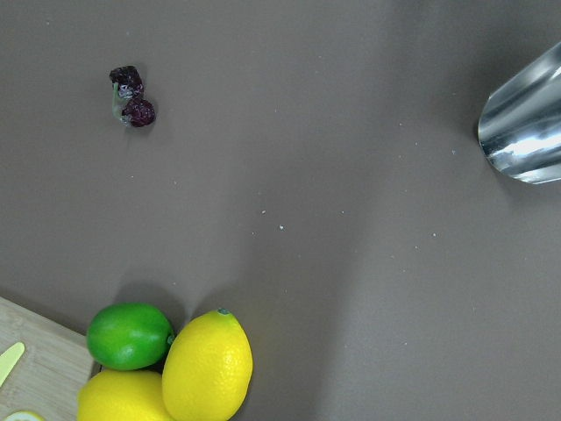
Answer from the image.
**Question:** What's the depth of the point at 306,296 in this frame? No need to be exact.
**Answer:** 33 cm

**Question:** Tell me by how much the point at 17,93 is farther from the camera than the point at 311,35. No need to be exact.
**Answer:** 6 cm

**Question:** what is distance of the point at 491,337 to the camera
No need to be exact.
**Answer:** 30 cm

**Question:** What's the distance to the point at 316,101 from the camera position? No need to be exact.
**Answer:** 32 cm

**Question:** What's the camera depth reading for the point at 514,253? No need to be exact.
**Answer:** 29 cm

